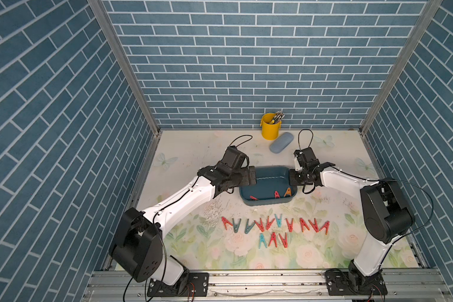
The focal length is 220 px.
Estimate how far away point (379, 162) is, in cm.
114.7
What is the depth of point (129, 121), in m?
1.013
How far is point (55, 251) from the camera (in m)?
0.625
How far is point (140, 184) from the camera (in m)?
1.049
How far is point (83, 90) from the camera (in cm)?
72.9
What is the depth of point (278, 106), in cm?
114.6
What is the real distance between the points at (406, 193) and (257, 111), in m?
0.785
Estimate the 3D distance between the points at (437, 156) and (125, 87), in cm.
129.5
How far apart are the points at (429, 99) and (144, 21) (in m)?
1.121
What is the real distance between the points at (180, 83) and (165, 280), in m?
0.816
